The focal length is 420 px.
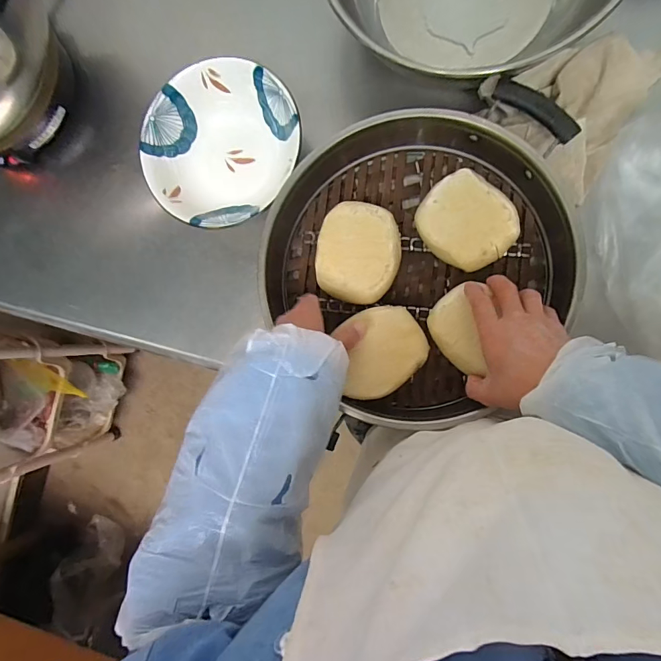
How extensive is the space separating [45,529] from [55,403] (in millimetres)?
628

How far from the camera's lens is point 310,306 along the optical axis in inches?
16.74

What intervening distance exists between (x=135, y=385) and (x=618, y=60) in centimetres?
149.0

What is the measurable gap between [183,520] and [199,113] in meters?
0.484

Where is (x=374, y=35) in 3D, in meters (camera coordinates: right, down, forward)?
(0.054, -0.360, 0.511)

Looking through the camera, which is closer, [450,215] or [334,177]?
[450,215]

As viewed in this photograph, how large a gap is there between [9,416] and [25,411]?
0.036 metres

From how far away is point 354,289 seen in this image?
0.460 meters

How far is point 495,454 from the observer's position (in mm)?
267

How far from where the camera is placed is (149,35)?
2.013 feet

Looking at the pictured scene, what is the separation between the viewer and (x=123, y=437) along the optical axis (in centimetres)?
148.9

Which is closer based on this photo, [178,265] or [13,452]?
[178,265]

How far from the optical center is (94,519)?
4.368 feet

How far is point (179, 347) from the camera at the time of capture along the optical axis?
0.576 metres

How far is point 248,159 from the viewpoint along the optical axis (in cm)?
55.4

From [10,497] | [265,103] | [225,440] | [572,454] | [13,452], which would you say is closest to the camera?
[572,454]

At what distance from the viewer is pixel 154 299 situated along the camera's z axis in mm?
596

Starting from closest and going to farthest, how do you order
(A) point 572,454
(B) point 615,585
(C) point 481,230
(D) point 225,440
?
(B) point 615,585 → (A) point 572,454 → (D) point 225,440 → (C) point 481,230

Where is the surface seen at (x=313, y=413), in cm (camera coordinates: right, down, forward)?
(-1.4, 7.1, 35.4)

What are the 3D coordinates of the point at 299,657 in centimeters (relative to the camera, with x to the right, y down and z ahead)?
(-1.4, 14.2, 18.1)

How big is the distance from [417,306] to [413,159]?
18.5cm

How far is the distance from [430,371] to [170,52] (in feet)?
1.935

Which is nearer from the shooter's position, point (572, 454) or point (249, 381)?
point (572, 454)
